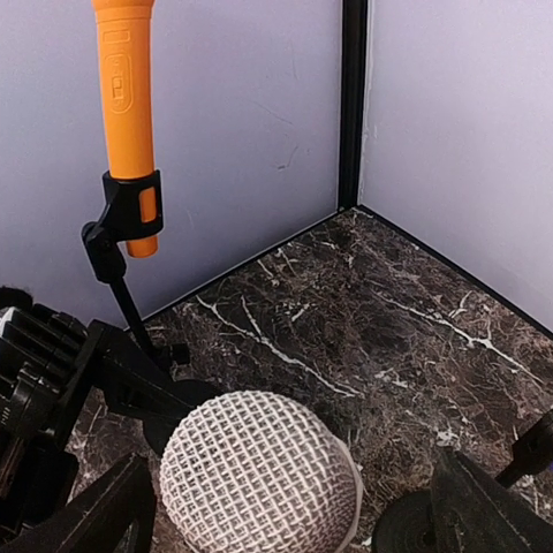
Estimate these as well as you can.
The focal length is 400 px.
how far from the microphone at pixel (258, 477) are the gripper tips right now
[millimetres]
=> 24 millimetres.
